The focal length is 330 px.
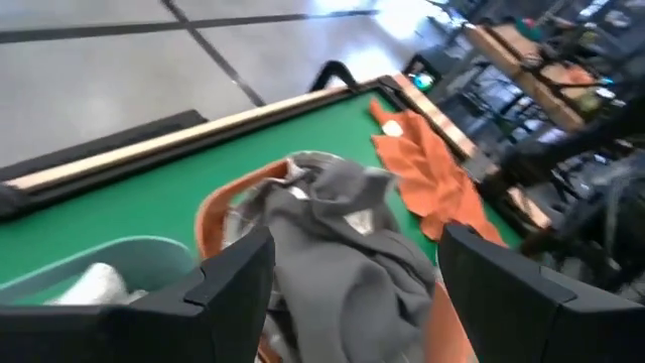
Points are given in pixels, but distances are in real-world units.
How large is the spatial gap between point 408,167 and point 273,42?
2.27 metres

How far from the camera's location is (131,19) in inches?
76.15

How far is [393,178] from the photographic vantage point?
32.5 cm

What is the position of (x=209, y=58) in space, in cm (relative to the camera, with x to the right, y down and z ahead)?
(-74.3, -80.3, 207.1)

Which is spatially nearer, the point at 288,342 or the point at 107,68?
the point at 288,342

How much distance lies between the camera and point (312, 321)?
9.53 inches

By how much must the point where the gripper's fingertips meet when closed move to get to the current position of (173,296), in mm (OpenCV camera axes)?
(-39, 2, -49)

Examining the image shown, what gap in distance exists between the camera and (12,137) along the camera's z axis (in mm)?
1225

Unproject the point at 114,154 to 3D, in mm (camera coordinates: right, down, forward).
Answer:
(-257, -37, 394)

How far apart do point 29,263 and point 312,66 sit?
256.2cm

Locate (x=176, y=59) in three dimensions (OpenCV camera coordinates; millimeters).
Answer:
(-881, -740, 1921)

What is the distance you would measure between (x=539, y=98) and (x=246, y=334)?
2194 mm

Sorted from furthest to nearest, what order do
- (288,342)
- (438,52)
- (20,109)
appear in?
(438,52)
(20,109)
(288,342)

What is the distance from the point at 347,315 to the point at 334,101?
526 millimetres

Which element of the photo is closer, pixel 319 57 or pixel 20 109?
pixel 20 109

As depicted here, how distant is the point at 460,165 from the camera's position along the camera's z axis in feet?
2.63

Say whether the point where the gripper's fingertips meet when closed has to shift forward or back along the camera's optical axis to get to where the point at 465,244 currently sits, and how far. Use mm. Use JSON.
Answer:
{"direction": "back", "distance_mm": 21}

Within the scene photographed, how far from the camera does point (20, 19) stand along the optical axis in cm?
155.6

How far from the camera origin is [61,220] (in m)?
0.33

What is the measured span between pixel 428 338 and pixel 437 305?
0.04 m

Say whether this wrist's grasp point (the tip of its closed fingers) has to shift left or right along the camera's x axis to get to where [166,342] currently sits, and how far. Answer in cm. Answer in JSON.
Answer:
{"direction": "left", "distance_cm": 3.3}

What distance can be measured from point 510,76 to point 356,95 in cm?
155.4

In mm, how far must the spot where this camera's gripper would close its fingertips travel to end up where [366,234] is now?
220

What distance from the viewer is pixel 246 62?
2245mm

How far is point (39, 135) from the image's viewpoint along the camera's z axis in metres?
1.28

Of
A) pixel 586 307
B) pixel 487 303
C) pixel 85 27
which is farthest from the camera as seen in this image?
pixel 85 27

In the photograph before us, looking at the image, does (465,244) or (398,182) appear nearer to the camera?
(465,244)
